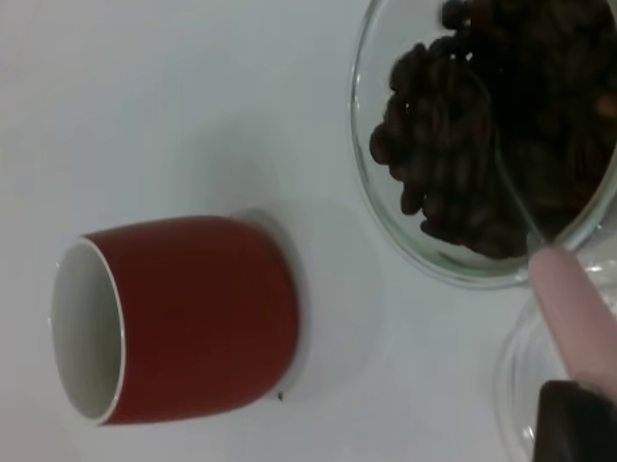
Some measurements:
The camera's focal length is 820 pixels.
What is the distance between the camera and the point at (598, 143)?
19 cm
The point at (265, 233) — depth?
39 cm
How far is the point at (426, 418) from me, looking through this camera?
32 cm
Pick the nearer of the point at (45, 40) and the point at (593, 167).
the point at (593, 167)
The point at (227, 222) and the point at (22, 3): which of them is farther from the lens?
the point at (22, 3)
